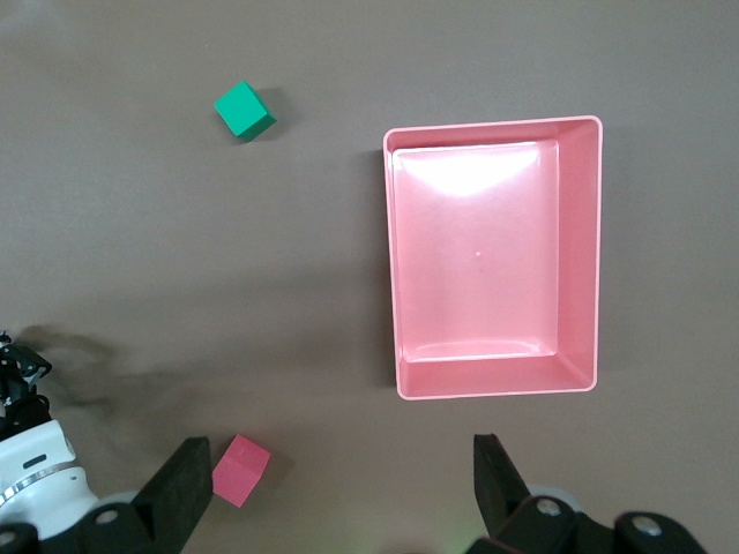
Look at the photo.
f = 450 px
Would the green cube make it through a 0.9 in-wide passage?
No.
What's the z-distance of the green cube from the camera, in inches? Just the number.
21.2
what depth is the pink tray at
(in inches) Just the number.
23.4
